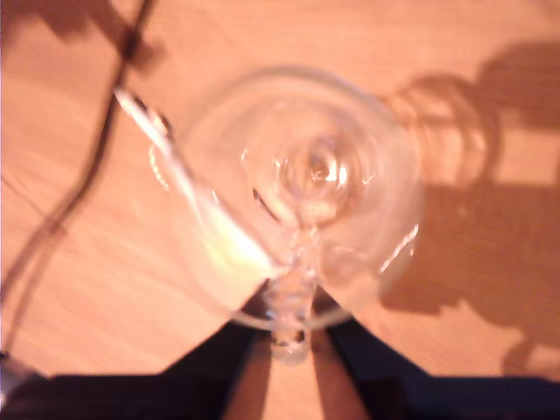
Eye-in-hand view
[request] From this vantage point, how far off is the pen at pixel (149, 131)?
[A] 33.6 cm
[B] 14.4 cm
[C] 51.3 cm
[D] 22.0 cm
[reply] D
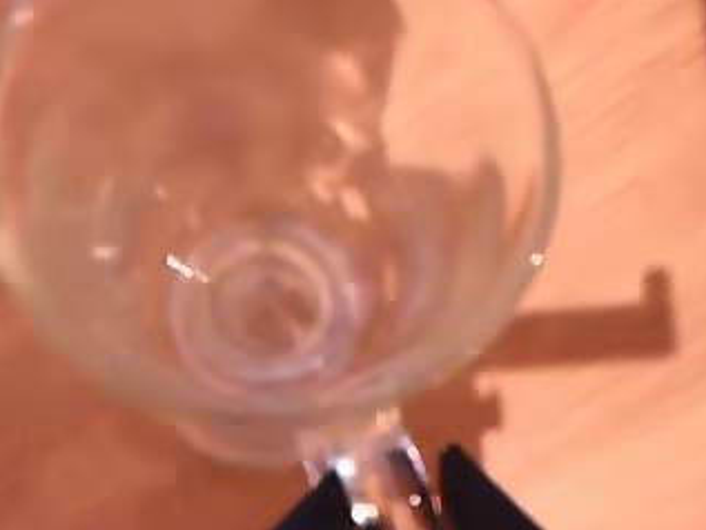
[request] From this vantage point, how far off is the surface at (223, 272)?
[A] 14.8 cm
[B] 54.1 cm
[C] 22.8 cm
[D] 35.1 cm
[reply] A
